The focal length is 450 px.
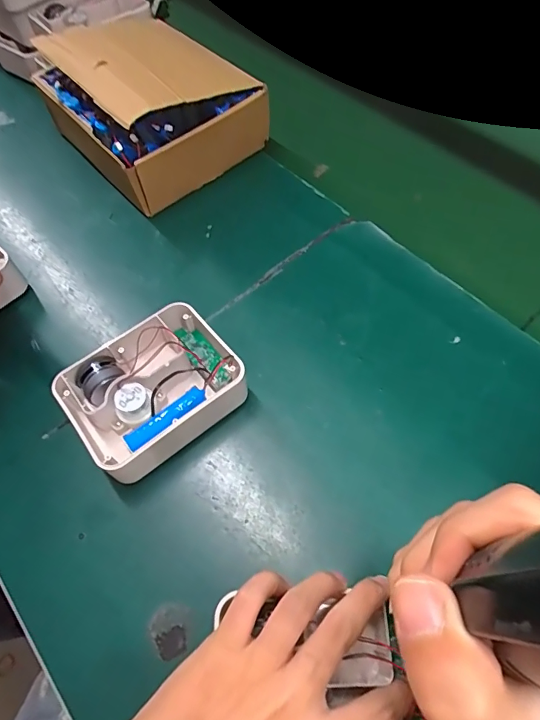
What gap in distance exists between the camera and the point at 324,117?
553mm

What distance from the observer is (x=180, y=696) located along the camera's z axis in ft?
0.74

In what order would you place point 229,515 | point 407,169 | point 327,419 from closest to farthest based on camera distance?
point 229,515, point 327,419, point 407,169

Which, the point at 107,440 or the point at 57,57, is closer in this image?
the point at 107,440

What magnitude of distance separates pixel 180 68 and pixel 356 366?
35.6cm

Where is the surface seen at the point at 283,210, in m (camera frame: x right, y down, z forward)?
(0.014, -0.164, 0.499)

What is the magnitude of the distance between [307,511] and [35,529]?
20.7cm

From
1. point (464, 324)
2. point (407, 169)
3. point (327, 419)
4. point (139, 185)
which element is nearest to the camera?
point (327, 419)

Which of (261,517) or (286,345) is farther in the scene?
(286,345)

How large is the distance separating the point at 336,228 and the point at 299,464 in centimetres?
25.3

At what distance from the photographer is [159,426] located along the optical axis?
0.33 m

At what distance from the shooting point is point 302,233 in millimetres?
489

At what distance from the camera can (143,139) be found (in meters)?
0.45

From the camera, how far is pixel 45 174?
0.60 m

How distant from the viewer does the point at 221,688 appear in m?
0.23

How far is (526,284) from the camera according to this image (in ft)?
1.62

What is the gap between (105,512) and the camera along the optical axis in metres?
0.35

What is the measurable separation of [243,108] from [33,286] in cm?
28.0

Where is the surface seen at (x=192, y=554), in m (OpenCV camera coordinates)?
(-0.057, 0.142, 0.330)

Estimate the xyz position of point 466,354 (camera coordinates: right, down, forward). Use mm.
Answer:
(173, -5, 400)

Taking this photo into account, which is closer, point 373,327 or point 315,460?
point 315,460

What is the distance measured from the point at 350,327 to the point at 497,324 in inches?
5.23

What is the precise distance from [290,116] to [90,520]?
0.50 m
